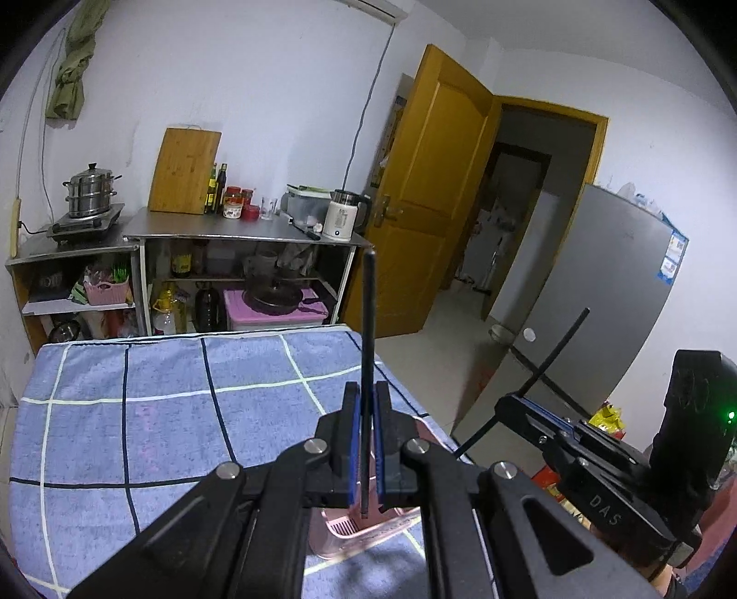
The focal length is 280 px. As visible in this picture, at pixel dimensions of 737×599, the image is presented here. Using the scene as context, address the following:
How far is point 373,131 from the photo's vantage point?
4.918ft

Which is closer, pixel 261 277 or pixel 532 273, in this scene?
pixel 261 277

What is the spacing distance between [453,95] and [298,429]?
177.7cm

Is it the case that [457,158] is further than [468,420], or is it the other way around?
[457,158]

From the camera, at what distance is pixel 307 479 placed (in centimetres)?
6.6

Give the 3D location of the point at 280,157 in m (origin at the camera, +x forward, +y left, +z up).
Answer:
(1.329, 0.456, 0.872)

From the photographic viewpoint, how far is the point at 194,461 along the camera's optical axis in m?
0.292

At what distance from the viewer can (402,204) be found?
1502 millimetres

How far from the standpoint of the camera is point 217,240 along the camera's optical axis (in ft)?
4.200

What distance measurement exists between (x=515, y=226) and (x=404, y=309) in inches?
99.00

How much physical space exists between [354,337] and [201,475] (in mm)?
459

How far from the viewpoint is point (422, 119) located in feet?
4.038

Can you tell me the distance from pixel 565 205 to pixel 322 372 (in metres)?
2.803

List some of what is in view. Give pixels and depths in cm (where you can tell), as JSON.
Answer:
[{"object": "table stand steel shelves", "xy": [239, 235], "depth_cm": 106.2}, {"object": "blue checked tablecloth", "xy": [138, 414], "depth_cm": 30.8}, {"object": "cutting board", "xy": [183, 170], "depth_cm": 104.4}, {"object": "grey fridge", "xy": [612, 285]}, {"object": "steamer pot", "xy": [90, 194]}, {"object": "yellow door", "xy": [433, 207], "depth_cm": 164.6}]

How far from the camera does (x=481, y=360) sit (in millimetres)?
2200

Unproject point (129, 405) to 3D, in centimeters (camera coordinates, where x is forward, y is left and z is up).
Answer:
(31.1, 36.4, -13.8)

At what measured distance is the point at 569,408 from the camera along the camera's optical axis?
2.782 feet

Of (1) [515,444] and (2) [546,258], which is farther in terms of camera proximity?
(2) [546,258]
